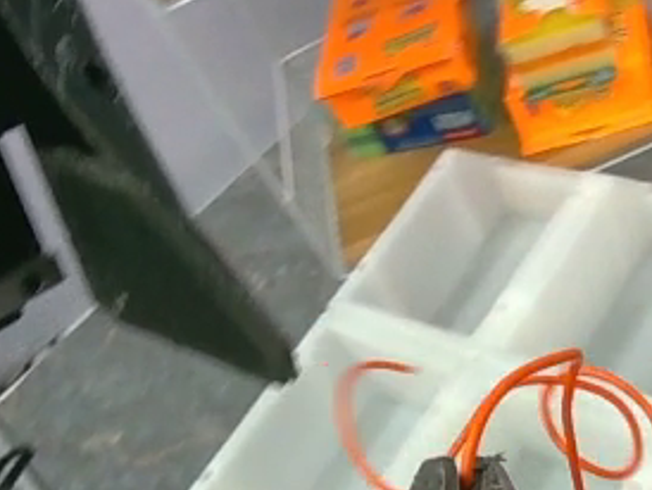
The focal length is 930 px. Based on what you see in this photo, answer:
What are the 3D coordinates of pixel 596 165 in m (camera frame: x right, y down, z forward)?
(0.193, -0.057, 0.656)

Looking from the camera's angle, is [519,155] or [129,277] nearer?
[129,277]

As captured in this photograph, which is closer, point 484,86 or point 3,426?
point 484,86

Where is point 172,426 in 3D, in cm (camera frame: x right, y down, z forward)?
(-11.1, 13.4, 69.6)

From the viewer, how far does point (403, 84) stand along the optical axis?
0.66 metres

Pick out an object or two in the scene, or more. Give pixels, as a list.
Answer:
- orange cable (636, 476)

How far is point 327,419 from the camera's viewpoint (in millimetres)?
588

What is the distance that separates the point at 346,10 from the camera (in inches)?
28.69

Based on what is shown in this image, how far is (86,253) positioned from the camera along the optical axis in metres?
0.25

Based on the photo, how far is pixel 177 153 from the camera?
0.91m

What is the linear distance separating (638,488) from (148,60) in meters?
0.61

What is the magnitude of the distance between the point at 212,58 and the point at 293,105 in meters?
0.09

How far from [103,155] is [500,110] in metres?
0.54

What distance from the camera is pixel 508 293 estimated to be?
51.4cm

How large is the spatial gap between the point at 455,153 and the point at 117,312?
406 mm

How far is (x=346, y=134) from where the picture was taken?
0.77m

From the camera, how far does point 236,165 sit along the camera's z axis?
894mm

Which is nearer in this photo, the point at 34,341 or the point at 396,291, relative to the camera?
the point at 396,291
